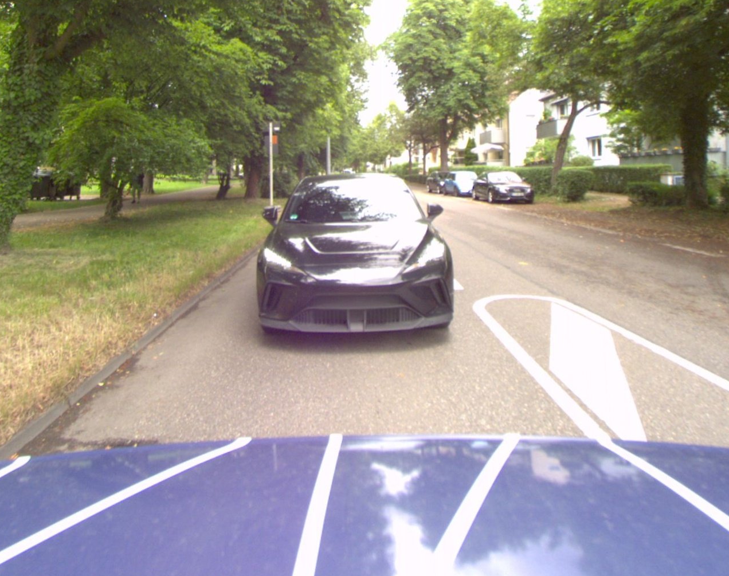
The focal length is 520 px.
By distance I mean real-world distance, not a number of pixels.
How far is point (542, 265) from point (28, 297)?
24.3 feet

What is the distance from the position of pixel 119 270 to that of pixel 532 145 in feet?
120

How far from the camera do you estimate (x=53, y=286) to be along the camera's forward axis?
21.0 feet

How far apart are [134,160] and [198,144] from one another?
1888 mm

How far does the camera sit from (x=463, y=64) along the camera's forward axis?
33.4 meters

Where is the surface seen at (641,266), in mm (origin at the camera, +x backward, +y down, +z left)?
(-8716, -395, -4405)

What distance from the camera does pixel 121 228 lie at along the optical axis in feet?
41.8

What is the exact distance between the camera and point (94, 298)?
234 inches

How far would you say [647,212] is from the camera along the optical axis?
16.3 meters

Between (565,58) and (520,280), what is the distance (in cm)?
857

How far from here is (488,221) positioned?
15.8m

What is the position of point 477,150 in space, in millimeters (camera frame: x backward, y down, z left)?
(-48376, -13017, -10579)

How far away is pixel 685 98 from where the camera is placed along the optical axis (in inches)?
556

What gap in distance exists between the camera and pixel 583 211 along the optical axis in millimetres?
19002

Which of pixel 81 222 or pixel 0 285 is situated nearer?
pixel 0 285

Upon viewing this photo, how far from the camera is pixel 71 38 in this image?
5694mm

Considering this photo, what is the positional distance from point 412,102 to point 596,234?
3160cm

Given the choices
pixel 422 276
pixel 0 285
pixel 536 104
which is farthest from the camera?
pixel 536 104

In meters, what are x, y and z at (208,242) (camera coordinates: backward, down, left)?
(-10.85, -0.96, 3.29)

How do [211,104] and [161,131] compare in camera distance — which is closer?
[161,131]

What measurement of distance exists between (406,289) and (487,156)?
2078 inches

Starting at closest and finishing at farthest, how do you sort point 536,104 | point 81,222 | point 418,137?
1. point 81,222
2. point 536,104
3. point 418,137

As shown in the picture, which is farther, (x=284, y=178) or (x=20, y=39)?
(x=284, y=178)
